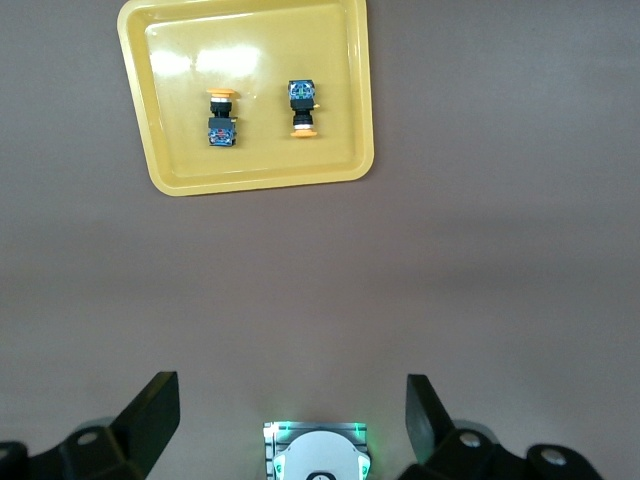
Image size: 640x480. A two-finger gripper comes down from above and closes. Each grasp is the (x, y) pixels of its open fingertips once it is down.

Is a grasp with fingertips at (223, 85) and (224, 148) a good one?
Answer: Yes

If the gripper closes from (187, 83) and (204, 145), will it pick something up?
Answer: No

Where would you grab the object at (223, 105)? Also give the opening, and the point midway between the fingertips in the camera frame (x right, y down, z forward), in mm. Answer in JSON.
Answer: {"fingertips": [[205, 117], [243, 117]], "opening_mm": 56, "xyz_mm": [-144, -183, 569]}

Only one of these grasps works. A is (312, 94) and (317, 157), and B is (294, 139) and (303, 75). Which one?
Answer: B

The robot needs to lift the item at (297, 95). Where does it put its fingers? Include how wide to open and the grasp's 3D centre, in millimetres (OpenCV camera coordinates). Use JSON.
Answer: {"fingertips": [[285, 110], [321, 108]], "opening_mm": 54, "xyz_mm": [-28, -193, 563]}

